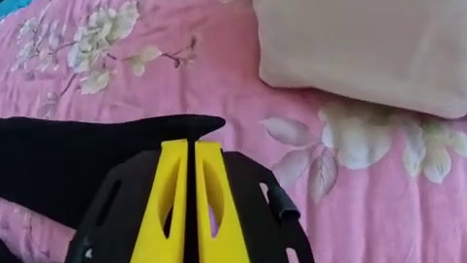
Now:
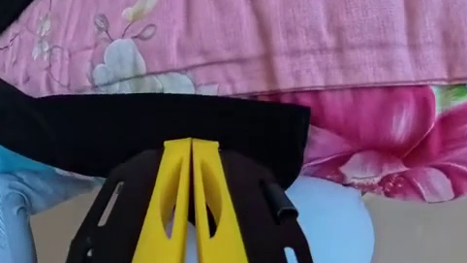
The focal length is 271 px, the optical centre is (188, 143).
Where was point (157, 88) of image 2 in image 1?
out of view
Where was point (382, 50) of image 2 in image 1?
out of view
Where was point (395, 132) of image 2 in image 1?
out of view
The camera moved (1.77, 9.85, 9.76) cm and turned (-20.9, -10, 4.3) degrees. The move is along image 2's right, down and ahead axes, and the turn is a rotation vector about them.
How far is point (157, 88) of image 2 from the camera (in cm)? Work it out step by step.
Match in image 1: out of view, so can't triangulate
Depth by eye: about 22.7 cm
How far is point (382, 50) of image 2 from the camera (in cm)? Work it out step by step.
Match in image 1: out of view, so can't triangulate
Depth by eye: about 13.4 cm
